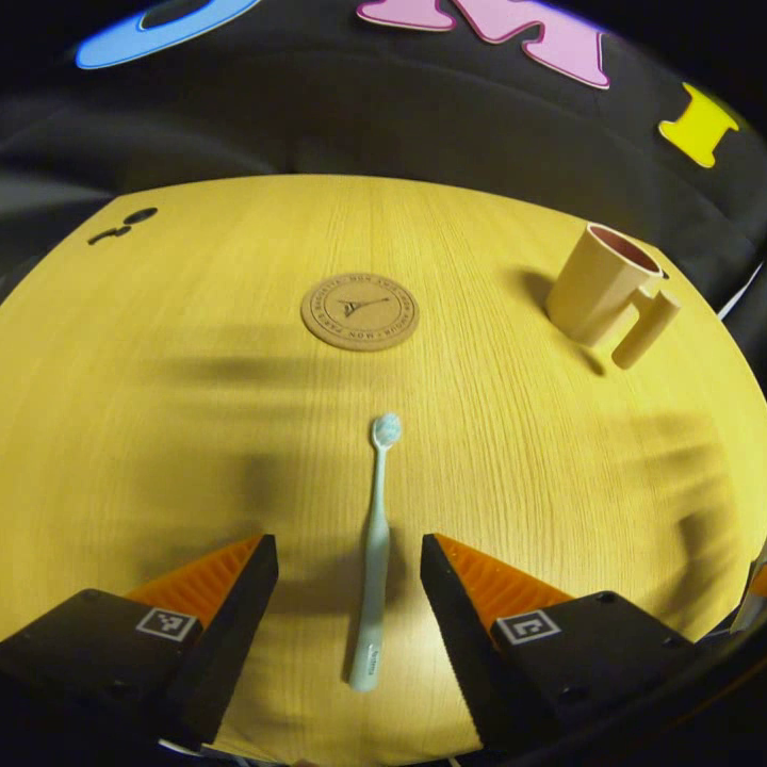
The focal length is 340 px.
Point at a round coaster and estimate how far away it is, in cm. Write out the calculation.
Location: (360, 312)
Opposite edges: (300, 311), (418, 311)
Size in the image = 418 - 300 = 118 px
Real size ≈ 9.0 cm
Depth = focal length · real size / size in the image = 340 · 9.0 / 118 = 25.9 cm
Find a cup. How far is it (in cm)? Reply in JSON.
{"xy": [606, 283], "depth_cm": 20.0}
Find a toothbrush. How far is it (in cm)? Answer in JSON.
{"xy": [389, 424], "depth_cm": 19.4}
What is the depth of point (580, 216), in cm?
43.8
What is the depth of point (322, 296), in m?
0.260
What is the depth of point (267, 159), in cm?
38.4
